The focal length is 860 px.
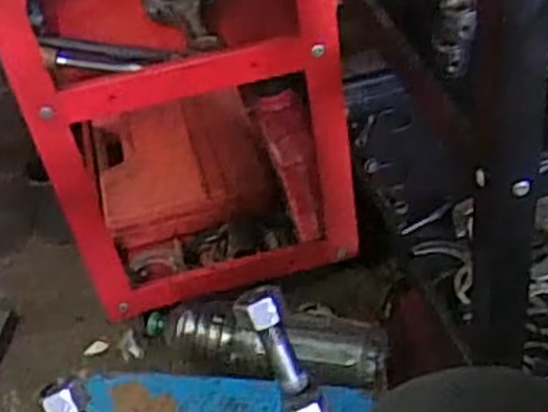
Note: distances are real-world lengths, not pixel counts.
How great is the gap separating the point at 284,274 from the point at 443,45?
387 mm

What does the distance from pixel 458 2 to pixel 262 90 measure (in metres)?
0.268

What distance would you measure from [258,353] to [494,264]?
0.322 metres

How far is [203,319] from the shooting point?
42.13 inches

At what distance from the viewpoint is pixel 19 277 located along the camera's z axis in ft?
4.148

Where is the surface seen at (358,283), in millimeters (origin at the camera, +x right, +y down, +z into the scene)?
(111, 101, 1129)

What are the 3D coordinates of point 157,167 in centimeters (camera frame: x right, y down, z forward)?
(-16.6, -5.4, 123.9)

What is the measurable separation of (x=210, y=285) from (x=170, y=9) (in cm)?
34.5

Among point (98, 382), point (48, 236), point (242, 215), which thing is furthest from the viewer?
point (48, 236)

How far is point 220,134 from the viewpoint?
1289 millimetres

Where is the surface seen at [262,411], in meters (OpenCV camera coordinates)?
(-0.014, 0.243, 1.015)

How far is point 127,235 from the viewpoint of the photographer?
119.2 centimetres

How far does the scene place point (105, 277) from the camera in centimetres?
109.1

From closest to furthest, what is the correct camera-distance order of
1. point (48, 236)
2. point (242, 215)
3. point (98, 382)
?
point (98, 382)
point (242, 215)
point (48, 236)

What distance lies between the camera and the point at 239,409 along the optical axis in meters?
1.016

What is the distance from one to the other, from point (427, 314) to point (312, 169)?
0.231 meters

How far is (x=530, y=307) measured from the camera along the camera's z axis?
1.032m

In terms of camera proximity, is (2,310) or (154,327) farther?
(2,310)

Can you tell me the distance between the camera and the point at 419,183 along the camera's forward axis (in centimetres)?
126.4

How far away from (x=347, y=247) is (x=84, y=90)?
0.407 m

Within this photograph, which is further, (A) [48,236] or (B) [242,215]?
(A) [48,236]

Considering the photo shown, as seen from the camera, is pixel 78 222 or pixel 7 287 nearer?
pixel 78 222

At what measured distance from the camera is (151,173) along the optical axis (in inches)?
48.41
